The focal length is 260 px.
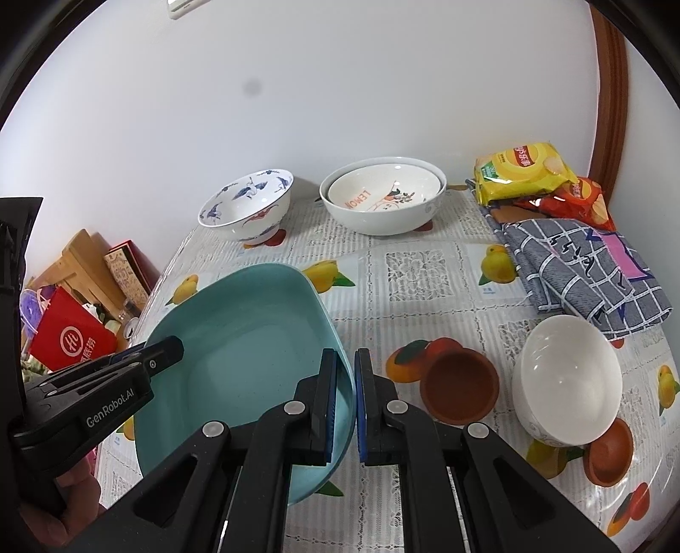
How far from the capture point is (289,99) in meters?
0.37

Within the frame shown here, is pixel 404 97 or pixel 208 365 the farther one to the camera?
pixel 404 97

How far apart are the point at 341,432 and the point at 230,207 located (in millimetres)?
479

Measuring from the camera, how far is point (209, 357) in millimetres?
154

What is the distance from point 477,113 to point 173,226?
0.75m

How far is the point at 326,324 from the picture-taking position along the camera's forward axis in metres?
0.13

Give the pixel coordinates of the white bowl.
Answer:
(568,379)

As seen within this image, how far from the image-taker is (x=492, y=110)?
13.63 inches

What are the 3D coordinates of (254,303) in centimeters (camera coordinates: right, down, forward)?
(-5.8, 0.9, 16.1)

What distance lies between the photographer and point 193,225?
56.7 centimetres

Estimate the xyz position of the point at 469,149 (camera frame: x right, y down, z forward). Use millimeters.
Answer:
(239, -271, 413)

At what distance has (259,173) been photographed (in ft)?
1.52

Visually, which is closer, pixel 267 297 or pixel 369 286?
pixel 267 297

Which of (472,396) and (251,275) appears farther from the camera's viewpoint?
(472,396)

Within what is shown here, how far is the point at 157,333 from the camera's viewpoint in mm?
149

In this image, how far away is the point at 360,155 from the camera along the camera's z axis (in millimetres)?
449

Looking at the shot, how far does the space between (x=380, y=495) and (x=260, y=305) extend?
187 millimetres

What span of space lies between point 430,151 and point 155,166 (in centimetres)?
61.1

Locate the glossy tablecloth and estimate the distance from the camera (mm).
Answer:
(429, 306), 292 mm
